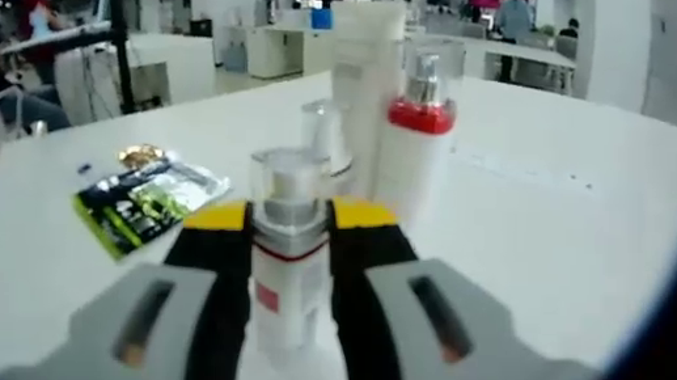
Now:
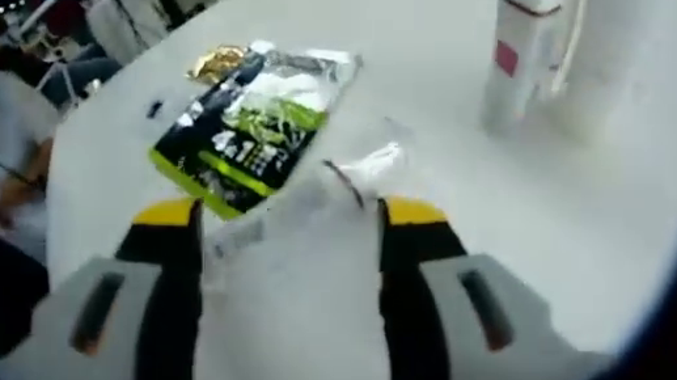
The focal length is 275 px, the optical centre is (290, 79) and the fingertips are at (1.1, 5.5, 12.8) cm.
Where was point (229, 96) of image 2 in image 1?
[138, 181]
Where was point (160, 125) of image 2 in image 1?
[85, 181]
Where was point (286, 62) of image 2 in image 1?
[183, 172]
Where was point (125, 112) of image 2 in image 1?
[61, 161]
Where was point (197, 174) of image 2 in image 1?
[100, 221]
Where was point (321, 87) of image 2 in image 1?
[198, 195]
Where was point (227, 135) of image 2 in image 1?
[127, 204]
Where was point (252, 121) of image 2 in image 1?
[146, 201]
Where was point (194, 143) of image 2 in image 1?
[104, 201]
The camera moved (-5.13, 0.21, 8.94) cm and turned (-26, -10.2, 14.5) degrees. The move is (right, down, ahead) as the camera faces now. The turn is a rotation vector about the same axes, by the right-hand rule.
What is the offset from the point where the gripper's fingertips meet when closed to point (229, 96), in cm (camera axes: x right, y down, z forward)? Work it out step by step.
In image 1: (138, 181)
Lens distortion: too large to triangulate
Depth by eye ≈ 23.0 cm
Right of the camera = (x - centre x) × depth / focal length = (229 - 290) × 23.0 / 275 = -5.1 cm
Down from the camera = (y - centre y) × depth / focal length = (96 - 79) × 23.0 / 275 = 1.4 cm
From the fingertips = (right, down, depth) - fingertips = (-5.1, 1.4, 23.0) - (1.1, 5.5, 12.8) = (-6.2, -4.1, 10.2) cm
Between the fingers? no
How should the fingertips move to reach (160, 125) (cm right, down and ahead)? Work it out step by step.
In image 1: (85, 181)
Lens distortion: too large to triangulate
Depth by eye ≈ 24.0 cm
Right of the camera ≈ -12.4 cm
Down from the camera ≈ 4.4 cm
From the fingertips = (right, down, depth) - fingertips = (-12.4, 4.4, 24.0) - (1.1, 5.5, 12.8) = (-13.5, -1.1, 11.2) cm
Between the fingers? no
